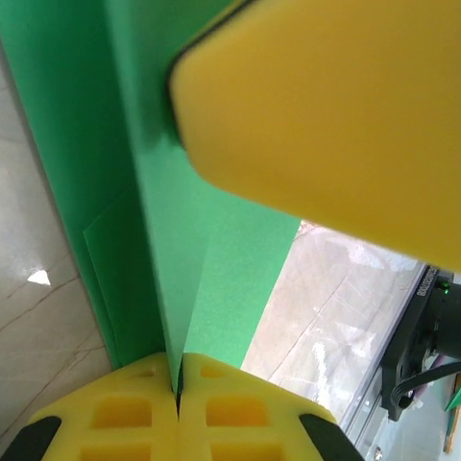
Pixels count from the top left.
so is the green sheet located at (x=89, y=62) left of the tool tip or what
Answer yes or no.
Yes
